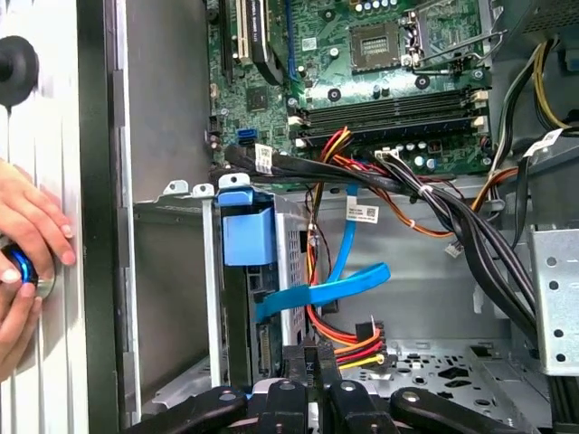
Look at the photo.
i need the depth for pixel (102,413)
I need it in centimetres.
Answer: 18.3 cm
Estimate the camera's range to pixel (384,234). I need it in centimetres.
Answer: 32.1 cm
I'm trying to figure out if pixel (174,322) or pixel (254,107) is closer to the camera. Which?
Answer: Pixel (174,322)
Is pixel (411,364) nearer to the point the photo was taken from than pixel (162,334)? (Y/N)
Answer: N
Estimate the true distance between pixel (174,322) and pixel (411,364). I need it in centimetres.
Answer: 18.4 cm
